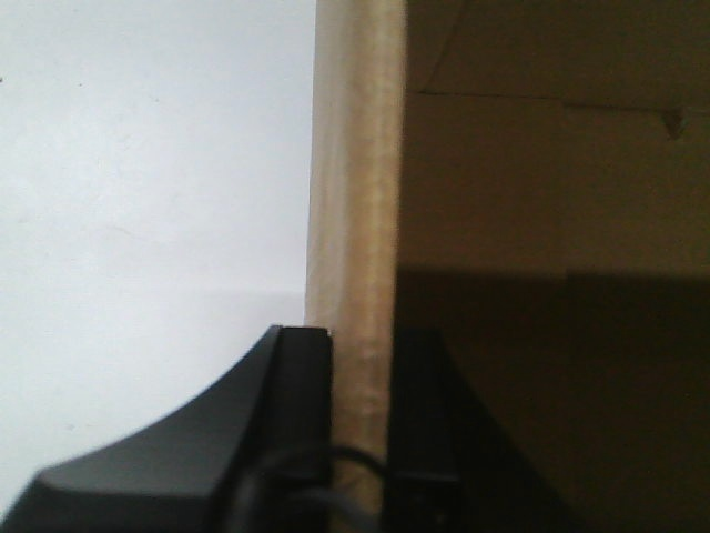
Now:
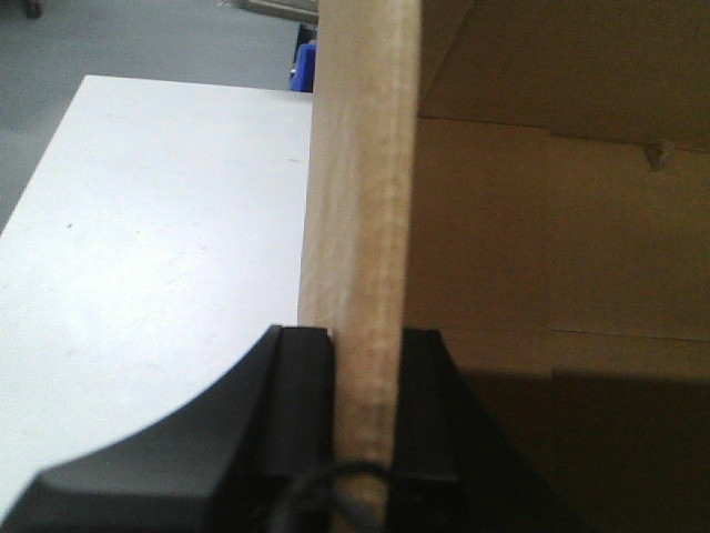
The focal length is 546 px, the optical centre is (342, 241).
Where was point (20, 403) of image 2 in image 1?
out of view
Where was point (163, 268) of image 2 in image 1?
[115, 123]
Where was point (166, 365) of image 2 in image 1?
[131, 227]
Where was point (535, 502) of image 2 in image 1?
on the gripper
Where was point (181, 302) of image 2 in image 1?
[139, 160]
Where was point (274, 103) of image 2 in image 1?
out of view
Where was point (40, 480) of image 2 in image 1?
on the gripper
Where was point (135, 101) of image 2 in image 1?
out of view
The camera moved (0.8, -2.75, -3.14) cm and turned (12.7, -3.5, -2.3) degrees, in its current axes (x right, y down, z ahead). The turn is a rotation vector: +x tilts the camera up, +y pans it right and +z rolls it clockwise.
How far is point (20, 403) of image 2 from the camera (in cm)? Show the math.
Match in image 1: out of view, so can't triangulate
Estimated depth ≈ 46.3 cm
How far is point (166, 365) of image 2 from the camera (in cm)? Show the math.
Match in image 1: (131, 227)
Lens distortion: small
Corrected for the turn = (131, 227) rotated by (-12.7, 3.5, 2.3) degrees = (164, 341)
Parallax in y = 341 - 365 = -24 px
Pixels from centre = 341 - 241 = 100 px
Depth = (focal length * move down - pixels from centre * move ahead) / parallax = (546 * (-2.75) - 100 * (-3.14)) / (-24) = (-1501.5 - (-314)) / (-24) = -1187.5 / (-24) = 49.5 cm
